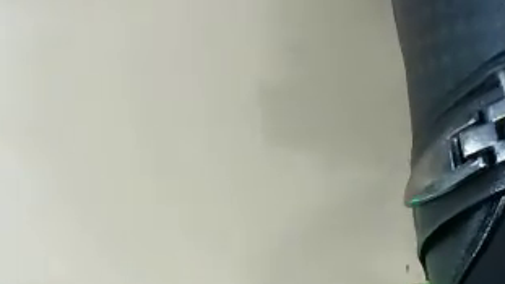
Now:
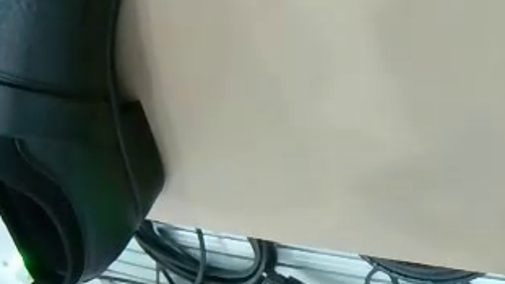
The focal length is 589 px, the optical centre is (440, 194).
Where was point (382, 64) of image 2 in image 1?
out of view
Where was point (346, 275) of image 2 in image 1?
out of view
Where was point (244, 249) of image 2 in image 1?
out of view
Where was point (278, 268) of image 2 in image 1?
out of view
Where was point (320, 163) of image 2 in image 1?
out of view
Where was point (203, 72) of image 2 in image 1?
out of view
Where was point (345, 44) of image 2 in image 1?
out of view
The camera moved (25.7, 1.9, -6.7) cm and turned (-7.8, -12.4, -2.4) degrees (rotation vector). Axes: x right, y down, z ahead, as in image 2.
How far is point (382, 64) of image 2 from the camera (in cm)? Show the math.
Same point in image 1: out of view, so can't triangulate
Estimated depth ≈ 24.1 cm
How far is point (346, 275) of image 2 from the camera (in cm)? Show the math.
Same point in image 1: out of view, so can't triangulate
Estimated depth ≈ 59.6 cm
